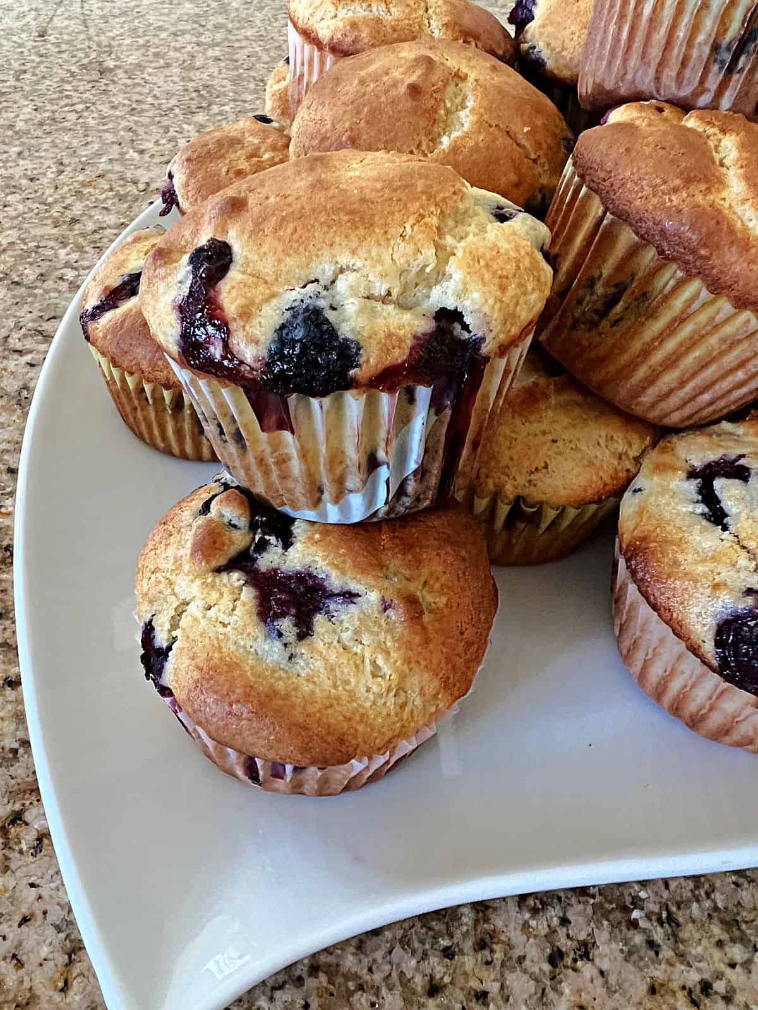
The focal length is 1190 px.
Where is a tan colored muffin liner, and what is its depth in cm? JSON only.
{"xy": [346, 444], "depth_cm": 23.8}
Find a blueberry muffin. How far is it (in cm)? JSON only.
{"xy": [348, 326], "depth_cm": 21.9}
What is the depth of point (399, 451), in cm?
24.2
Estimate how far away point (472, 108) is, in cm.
27.0
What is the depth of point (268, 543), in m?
0.252
